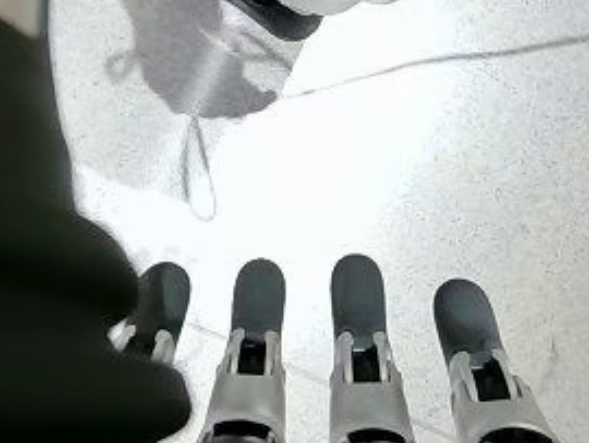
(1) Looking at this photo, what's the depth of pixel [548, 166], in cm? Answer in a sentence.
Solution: From where the picture was taken, pixel [548, 166] is about 59.8 cm away.
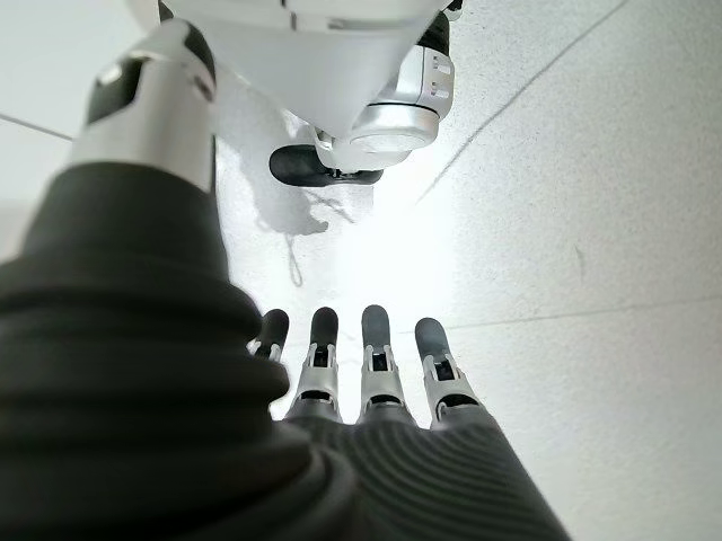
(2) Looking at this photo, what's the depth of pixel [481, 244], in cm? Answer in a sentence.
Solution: From where the picture was taken, pixel [481, 244] is about 59.4 cm away.
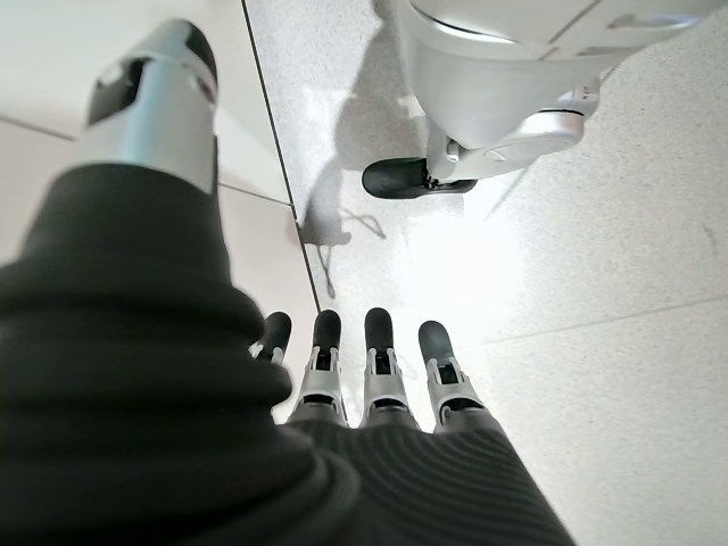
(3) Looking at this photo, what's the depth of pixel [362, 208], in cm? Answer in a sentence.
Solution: From where the picture was taken, pixel [362, 208] is about 59.4 cm away.
